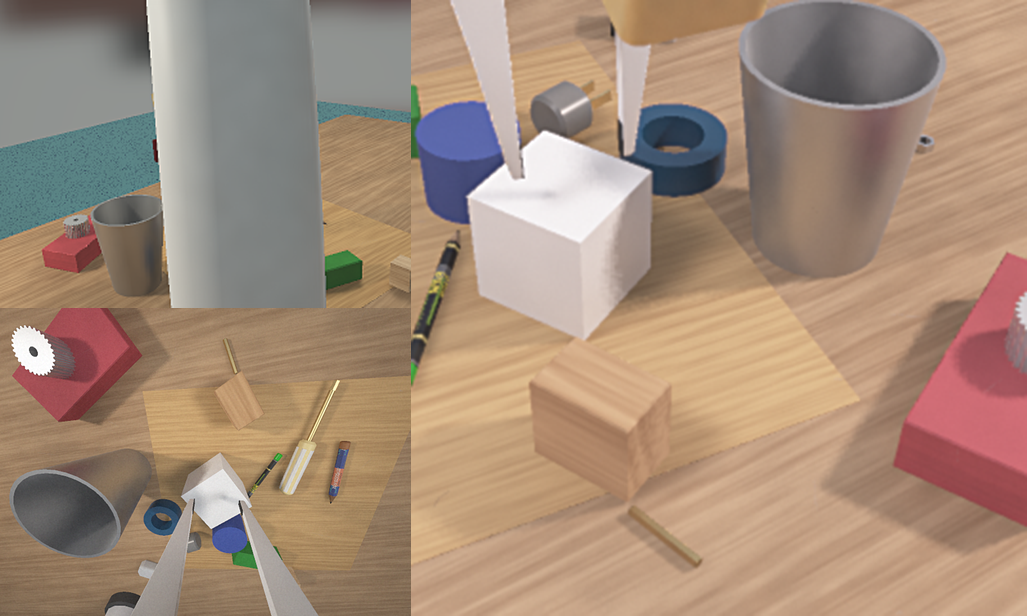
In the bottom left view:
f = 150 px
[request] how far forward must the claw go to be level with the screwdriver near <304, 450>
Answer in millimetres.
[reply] 55 mm.
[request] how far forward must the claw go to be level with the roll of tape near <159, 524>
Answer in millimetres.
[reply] 68 mm.
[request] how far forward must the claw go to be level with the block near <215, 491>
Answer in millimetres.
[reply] 20 mm.
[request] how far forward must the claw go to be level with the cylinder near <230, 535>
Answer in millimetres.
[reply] 36 mm.
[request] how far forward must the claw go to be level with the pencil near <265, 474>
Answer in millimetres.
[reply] 67 mm.
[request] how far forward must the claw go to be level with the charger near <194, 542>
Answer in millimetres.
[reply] 51 mm.
